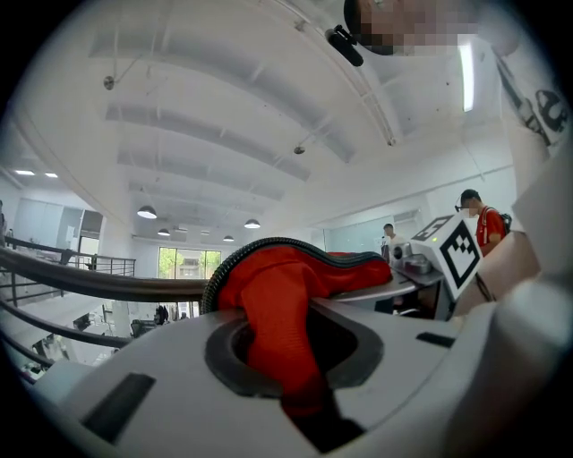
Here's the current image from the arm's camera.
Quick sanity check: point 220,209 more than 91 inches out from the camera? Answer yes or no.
yes
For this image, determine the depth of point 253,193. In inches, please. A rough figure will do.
183 inches
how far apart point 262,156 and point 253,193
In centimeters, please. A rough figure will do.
160 centimeters
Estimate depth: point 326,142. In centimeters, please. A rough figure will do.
269 centimeters
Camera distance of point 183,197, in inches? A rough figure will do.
164 inches
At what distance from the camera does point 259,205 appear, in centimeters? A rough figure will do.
561 centimeters
